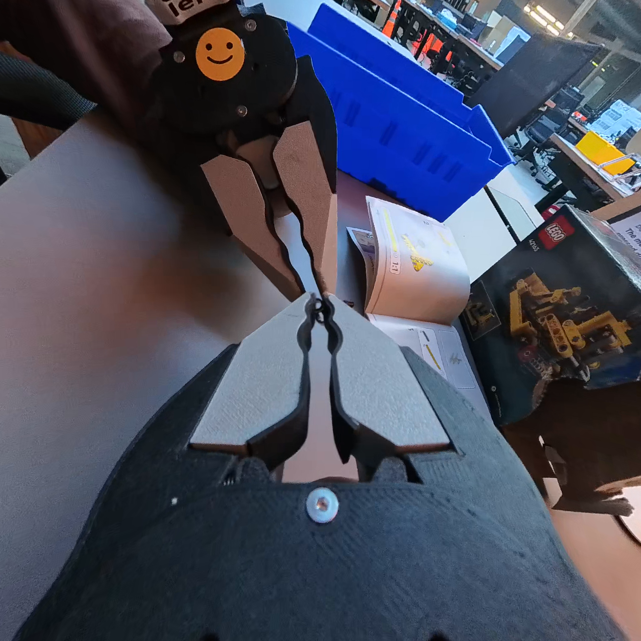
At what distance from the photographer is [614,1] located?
4.558m

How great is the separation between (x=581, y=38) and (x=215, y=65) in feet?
26.976

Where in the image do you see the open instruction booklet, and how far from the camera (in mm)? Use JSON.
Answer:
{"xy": [416, 263], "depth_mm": 234}

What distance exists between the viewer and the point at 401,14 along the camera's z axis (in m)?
4.592

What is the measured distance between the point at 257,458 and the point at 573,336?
0.737 ft

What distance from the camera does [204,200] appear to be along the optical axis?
5.85 inches

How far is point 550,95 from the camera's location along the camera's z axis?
3.257 feet

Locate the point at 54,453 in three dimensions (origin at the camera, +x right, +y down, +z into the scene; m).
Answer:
(-0.116, 0.058, 0.117)

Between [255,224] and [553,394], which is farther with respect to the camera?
[553,394]

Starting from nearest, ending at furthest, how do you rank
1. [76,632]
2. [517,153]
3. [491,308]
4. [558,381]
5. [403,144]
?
1. [76,632]
2. [558,381]
3. [491,308]
4. [403,144]
5. [517,153]

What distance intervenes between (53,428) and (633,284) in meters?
0.316

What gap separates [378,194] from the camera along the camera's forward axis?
0.364 metres

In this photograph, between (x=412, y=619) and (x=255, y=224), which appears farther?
(x=255, y=224)

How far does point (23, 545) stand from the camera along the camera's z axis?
0.332 feet

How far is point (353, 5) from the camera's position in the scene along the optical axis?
224.8 centimetres

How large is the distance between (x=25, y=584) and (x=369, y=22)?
10.641 ft

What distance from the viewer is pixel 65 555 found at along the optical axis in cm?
10.4

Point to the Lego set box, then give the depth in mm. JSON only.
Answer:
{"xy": [555, 329], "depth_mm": 196}

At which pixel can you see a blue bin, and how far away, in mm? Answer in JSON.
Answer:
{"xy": [399, 132], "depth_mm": 302}

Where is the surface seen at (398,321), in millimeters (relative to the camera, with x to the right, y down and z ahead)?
(69, 1, 238)
